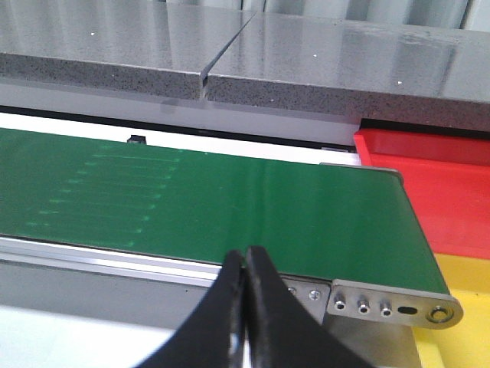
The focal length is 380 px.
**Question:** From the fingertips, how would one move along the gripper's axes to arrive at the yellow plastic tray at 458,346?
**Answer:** To get to the yellow plastic tray at 458,346: 6.2 inches right, 5.8 inches down and 4.8 inches forward.

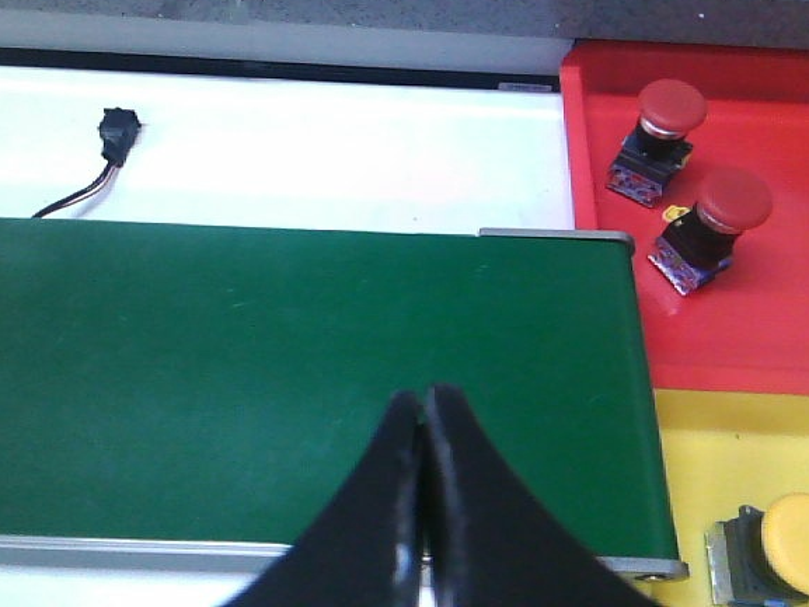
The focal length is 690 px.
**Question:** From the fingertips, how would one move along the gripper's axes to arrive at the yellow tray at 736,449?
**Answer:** To get to the yellow tray at 736,449: 6.3 inches right, 5.9 inches down and 8.1 inches forward.

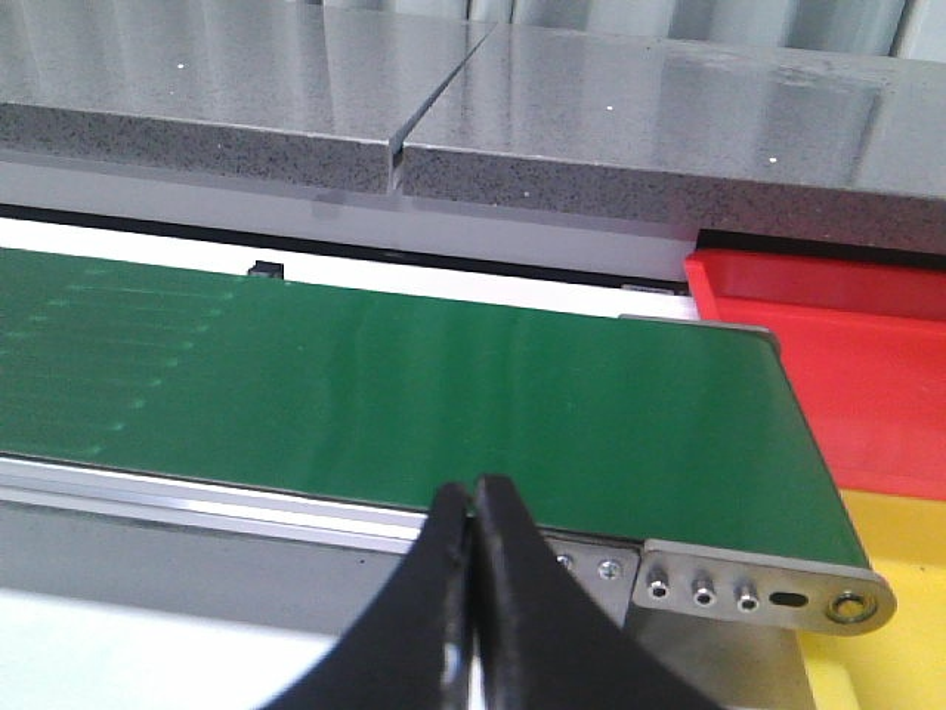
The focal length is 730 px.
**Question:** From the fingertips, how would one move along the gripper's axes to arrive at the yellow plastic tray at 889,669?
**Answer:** To get to the yellow plastic tray at 889,669: 6.2 inches right, 5.8 inches down and 4.8 inches forward.

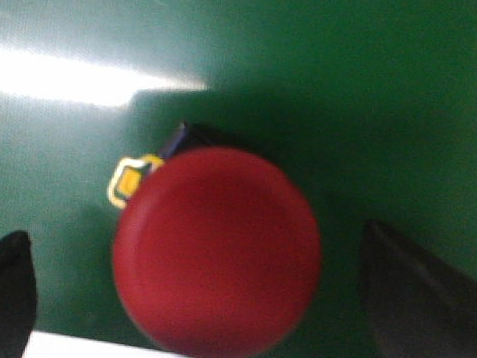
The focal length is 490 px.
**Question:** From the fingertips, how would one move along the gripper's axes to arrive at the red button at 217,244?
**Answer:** To get to the red button at 217,244: 0.1 inches right, 0.5 inches up and 0.5 inches back.

